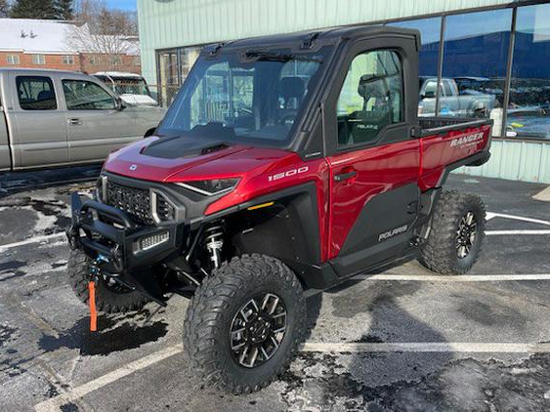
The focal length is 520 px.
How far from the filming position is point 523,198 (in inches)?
345

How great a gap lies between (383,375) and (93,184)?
7.85 metres

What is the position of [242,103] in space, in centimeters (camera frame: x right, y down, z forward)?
(-24, -75, 381)

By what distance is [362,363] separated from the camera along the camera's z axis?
3603mm

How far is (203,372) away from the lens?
302 cm

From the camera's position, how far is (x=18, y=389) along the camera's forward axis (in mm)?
3282

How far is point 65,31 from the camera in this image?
64.1m

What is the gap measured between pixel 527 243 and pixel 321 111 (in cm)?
411

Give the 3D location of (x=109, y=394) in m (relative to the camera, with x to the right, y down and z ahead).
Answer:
(-1.03, 1.18, 3.22)

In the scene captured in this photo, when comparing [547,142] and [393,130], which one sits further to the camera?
[547,142]

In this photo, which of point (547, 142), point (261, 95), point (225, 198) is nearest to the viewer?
point (225, 198)

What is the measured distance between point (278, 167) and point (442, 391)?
5.69 ft

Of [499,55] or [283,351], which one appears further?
[499,55]

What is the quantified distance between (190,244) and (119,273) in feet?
1.52

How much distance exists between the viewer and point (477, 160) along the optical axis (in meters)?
5.37

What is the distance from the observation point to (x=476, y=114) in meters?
10.9

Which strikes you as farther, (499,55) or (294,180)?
(499,55)

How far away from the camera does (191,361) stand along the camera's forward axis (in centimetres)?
302

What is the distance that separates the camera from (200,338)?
2991 mm

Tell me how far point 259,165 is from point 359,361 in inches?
61.9

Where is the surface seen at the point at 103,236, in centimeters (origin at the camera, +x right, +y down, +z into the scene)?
(-108, 19, 324)

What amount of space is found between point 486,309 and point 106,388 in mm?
3116

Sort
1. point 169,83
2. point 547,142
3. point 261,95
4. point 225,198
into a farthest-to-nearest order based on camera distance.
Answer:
point 169,83 > point 547,142 > point 261,95 > point 225,198
